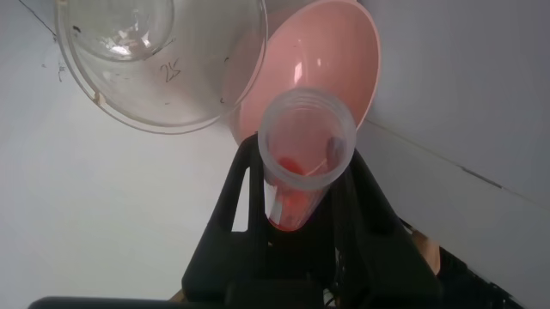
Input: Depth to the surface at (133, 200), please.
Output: It's 0.249 m away.
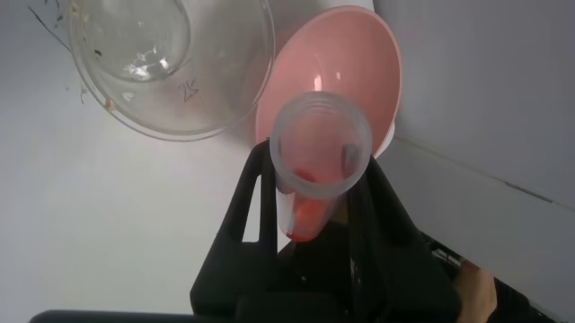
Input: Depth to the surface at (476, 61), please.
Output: It's 0.259 m away.
